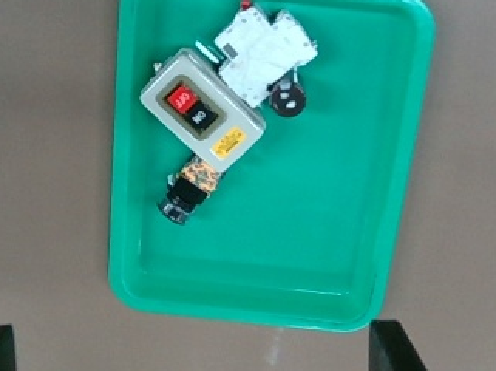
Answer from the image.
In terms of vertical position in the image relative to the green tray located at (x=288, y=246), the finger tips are further down.
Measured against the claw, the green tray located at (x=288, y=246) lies right.
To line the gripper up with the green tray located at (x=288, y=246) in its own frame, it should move 2 inches right and 4 inches down.
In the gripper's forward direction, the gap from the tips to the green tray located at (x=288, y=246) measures 16 inches.
